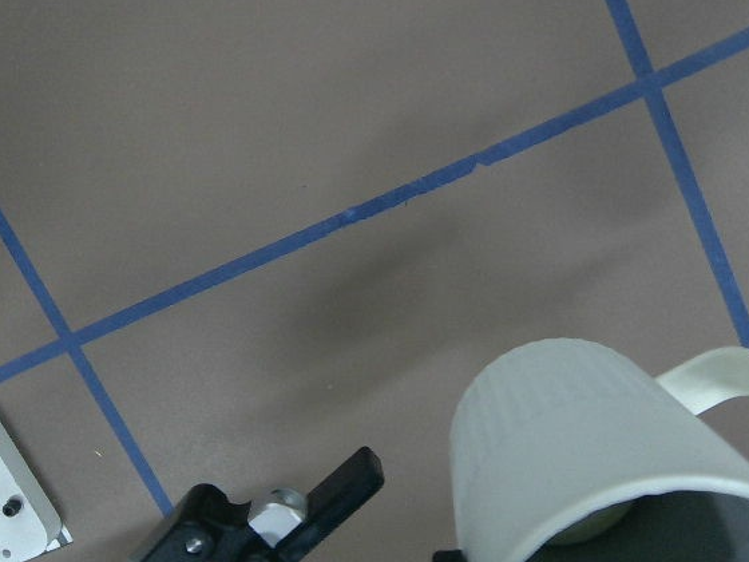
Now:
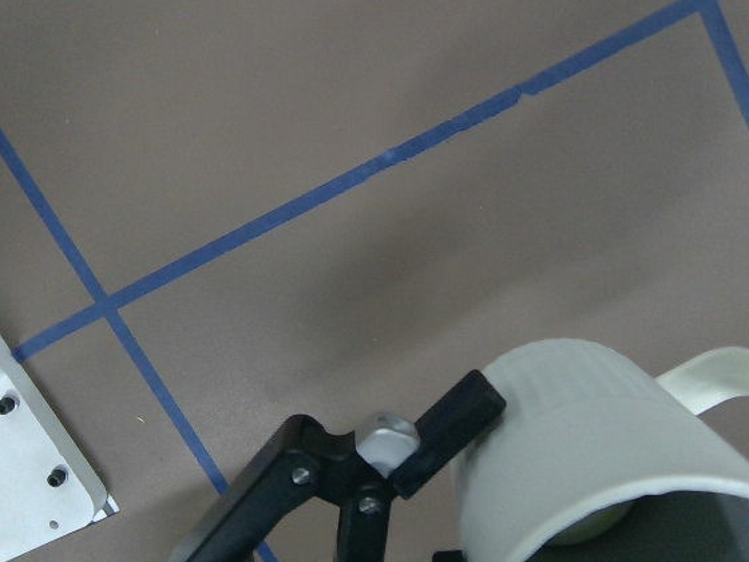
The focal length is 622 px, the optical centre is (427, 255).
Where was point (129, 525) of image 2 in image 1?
[80, 556]
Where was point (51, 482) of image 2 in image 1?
[6, 511]
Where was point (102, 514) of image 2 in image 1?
[55, 544]
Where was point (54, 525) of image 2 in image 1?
[6, 553]
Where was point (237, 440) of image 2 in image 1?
[192, 478]
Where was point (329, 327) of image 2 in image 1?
[286, 372]
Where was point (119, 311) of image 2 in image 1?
[83, 347]
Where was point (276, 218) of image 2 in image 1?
[239, 267]
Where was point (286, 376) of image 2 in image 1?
[243, 418]
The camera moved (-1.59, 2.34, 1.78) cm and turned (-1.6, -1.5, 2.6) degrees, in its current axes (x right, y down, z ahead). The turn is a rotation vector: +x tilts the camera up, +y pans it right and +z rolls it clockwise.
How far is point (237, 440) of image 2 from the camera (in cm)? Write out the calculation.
Match in image 1: (192, 478)
Lens distortion: small
Without the rotation = (192, 478) rotated by (1.6, 1.5, -2.6) degrees = (222, 466)
Shift in y = 466 − 440 = 26 px
Pixels from centre = 466 − 255 = 211 px
Depth = (focal length × move down − pixels from centre × move ahead) ÷ shift = (622 × 2.34 − 211 × 1.78) ÷ 26 = (1455.48 − 375.58) ÷ 26 = 1079.9 ÷ 26 = 41.5 cm
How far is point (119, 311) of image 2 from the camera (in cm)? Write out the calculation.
Match in image 1: (83, 347)
Lens distortion: small
Without the rotation = (83, 347) rotated by (1.6, 1.5, -2.6) degrees = (109, 343)
Shift in y = 343 − 311 = 32 px
Pixels from centre = 343 − 255 = 88 px
Depth = (focal length × move down − pixels from centre × move ahead) ÷ shift = (622 × 2.34 − 88 × 1.78) ÷ 32 = (1455.48 − 156.64) ÷ 32 = 1298.84 ÷ 32 = 40.6 cm
